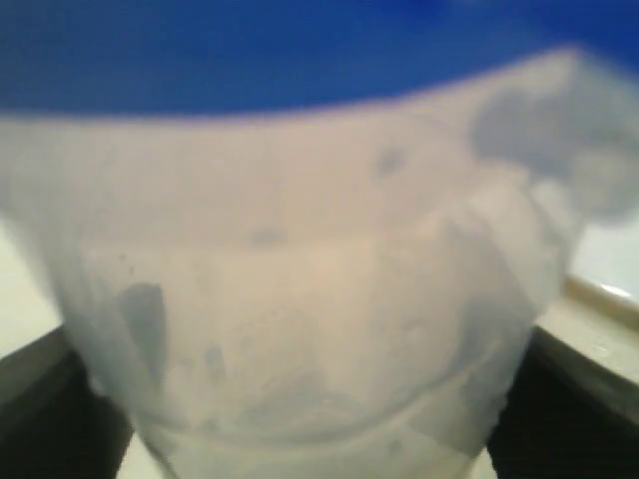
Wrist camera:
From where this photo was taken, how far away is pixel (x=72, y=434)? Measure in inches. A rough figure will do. approx. 2 inches
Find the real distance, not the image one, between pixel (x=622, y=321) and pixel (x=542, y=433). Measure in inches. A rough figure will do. approx. 7 inches
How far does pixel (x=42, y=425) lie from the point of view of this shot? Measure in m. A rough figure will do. approx. 0.06 meters
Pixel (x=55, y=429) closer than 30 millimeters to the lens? no
